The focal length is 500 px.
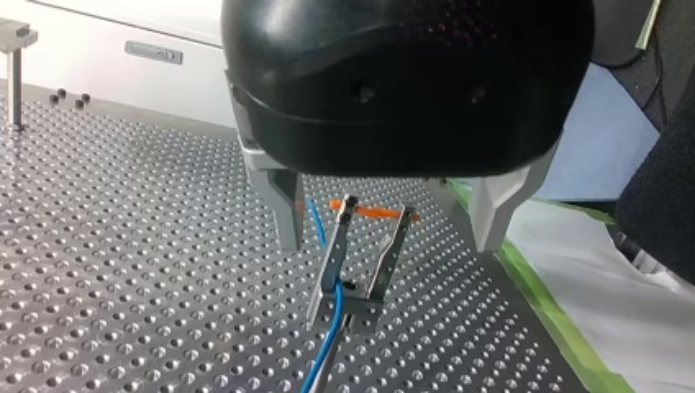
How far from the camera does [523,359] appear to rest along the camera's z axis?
425 millimetres

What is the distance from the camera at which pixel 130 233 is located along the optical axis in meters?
0.427

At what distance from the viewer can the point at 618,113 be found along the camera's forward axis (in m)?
1.078

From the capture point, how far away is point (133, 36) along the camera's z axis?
1.069 meters

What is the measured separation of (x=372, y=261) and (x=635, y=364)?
26.3 cm

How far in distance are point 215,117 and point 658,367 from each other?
97.1 cm

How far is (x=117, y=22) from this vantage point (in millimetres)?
1055

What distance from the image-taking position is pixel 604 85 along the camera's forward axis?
3.761ft

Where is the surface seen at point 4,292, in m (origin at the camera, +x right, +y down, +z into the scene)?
(-0.230, 0.053, 0.328)

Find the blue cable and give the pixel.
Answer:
[338,310]

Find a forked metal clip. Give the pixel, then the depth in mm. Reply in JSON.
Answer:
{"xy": [361, 290], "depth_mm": 219}

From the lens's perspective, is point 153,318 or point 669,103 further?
point 669,103

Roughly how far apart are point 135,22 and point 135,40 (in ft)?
0.120

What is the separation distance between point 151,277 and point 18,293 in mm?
85

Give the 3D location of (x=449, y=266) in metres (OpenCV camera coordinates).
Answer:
(0.104, 0.058, 0.537)

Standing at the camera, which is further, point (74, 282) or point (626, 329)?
point (626, 329)

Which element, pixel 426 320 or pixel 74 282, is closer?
pixel 74 282

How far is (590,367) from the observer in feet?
1.439

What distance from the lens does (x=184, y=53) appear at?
1095mm
